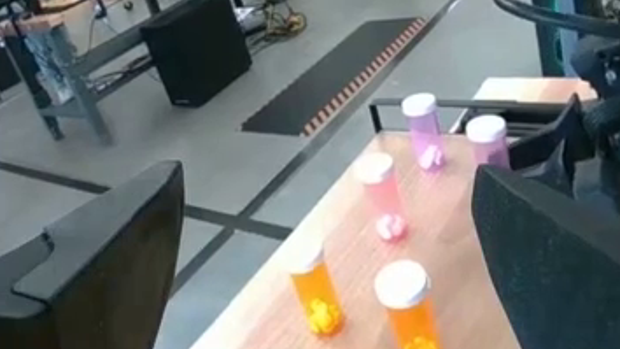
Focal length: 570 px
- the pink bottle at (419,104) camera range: 460 millimetres
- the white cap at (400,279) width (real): 27 millimetres
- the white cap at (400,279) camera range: 290 millimetres
